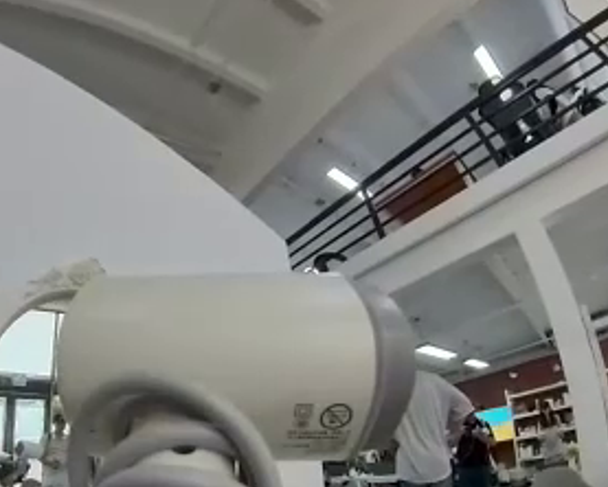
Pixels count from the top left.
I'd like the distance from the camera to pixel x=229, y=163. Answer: 5.51 m.
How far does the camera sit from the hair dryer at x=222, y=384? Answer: 0.09 m.
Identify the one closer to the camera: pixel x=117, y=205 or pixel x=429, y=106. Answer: Pixel x=117, y=205.
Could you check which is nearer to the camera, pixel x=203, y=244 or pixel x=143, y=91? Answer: Pixel x=203, y=244.
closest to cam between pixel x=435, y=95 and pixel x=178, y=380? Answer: Pixel x=178, y=380.
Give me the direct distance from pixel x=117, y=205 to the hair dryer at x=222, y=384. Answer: 1.07 m.
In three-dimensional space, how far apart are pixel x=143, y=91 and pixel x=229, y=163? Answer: 1.71 m.
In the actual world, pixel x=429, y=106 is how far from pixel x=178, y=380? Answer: 5.49 m.
